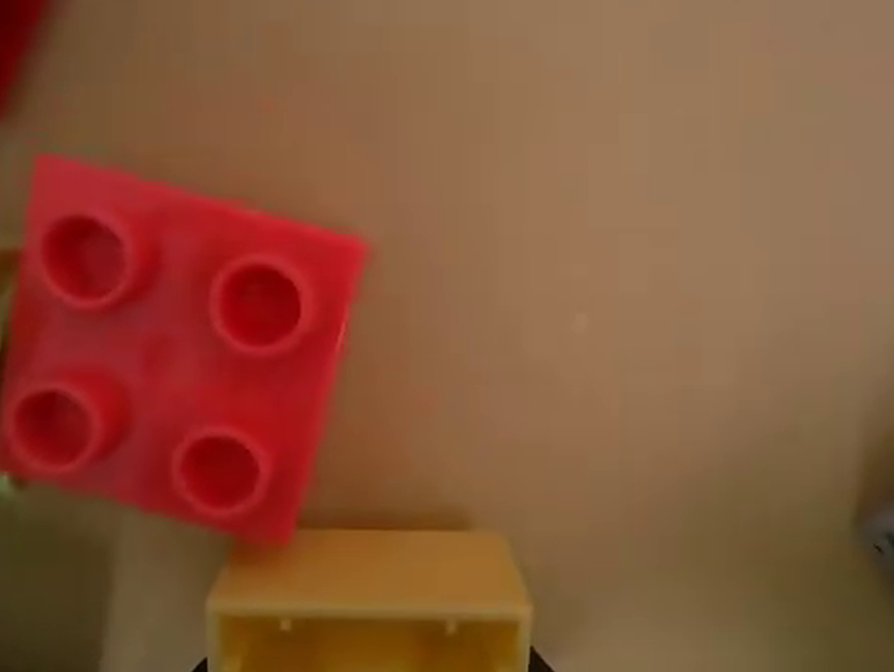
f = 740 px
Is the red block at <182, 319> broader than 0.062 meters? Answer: nope
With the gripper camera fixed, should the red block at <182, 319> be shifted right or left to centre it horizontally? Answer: right
